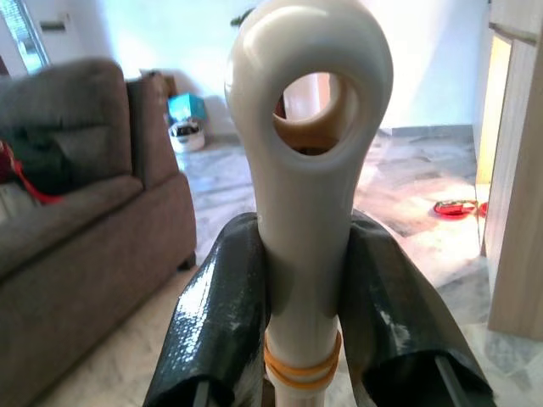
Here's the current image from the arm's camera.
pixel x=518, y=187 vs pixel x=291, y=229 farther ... pixel x=518, y=187
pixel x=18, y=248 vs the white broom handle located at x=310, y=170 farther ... pixel x=18, y=248
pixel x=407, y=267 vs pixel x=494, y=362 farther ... pixel x=494, y=362
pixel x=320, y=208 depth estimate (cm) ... 7
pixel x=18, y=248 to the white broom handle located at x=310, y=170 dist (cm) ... 100
